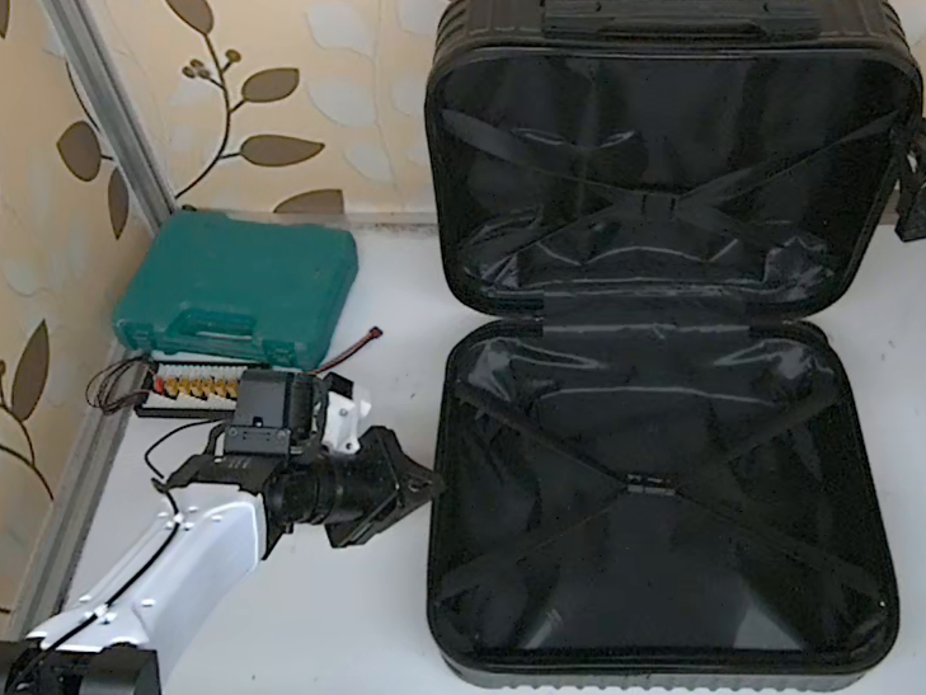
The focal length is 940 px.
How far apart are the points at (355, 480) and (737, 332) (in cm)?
44.5
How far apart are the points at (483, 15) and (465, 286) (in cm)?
32.9
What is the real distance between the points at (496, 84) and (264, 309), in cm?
40.5
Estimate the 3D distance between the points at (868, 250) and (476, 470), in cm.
45.6
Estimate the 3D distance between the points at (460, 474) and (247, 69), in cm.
54.3
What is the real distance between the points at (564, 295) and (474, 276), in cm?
10.3
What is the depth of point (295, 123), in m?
1.16
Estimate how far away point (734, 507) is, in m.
0.94
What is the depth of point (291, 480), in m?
0.67
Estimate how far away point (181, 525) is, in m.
0.57
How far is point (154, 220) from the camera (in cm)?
125.2
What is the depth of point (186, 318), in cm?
109.0
